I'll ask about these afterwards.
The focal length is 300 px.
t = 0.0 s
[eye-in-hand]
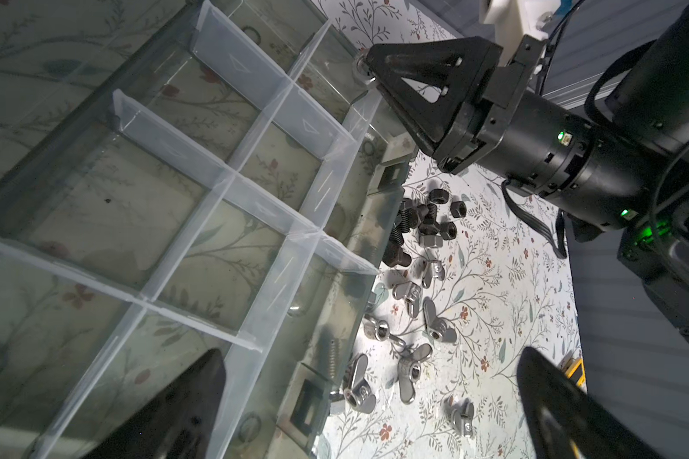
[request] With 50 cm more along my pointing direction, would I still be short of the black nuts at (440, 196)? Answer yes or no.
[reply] no
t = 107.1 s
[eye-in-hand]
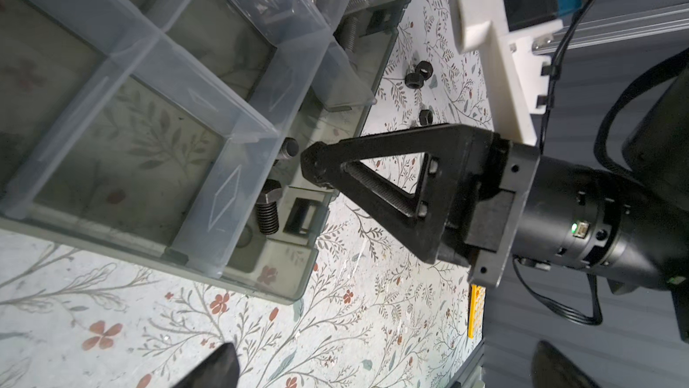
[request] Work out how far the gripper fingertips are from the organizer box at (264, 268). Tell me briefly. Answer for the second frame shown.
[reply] 14.9 cm, roughly.
